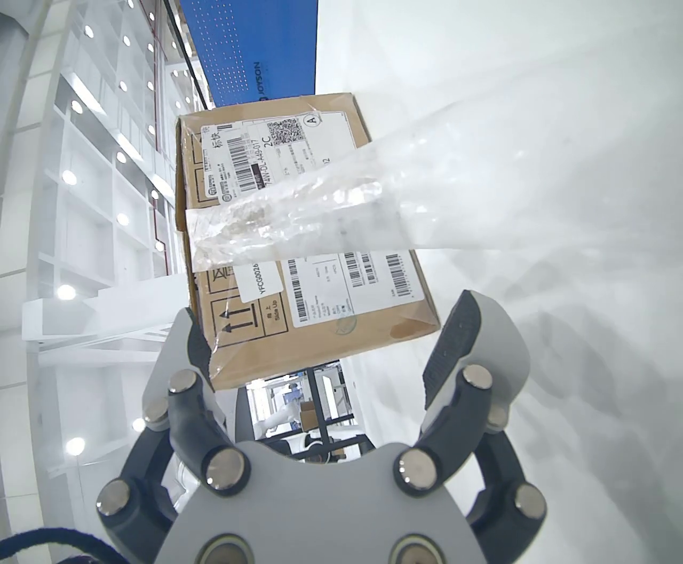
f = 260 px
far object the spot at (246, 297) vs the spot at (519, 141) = spot at (246, 297)
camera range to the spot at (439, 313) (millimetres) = 183
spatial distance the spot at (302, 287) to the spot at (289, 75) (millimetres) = 2534
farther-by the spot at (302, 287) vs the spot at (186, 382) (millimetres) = 103
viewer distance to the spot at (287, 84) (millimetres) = 2082
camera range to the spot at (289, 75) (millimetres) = 2013
